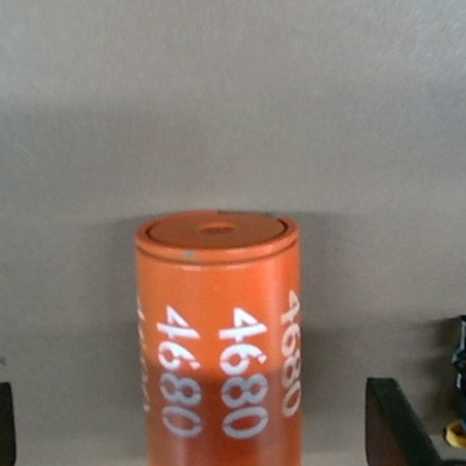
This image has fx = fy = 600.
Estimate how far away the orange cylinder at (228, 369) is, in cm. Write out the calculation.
Actual span ≈ 4.4 cm
Edges: (142, 371), (300, 369)
Span in the image = √((300 − 142)² + (371 − 369)²) = 158 px
Distance from the camera = focal length × actual span ÷ span in the image = 600 × 4.4 ÷ 158 = 16.7 cm
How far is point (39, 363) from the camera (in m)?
0.19
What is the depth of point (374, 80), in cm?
18.0
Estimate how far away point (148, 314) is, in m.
0.16
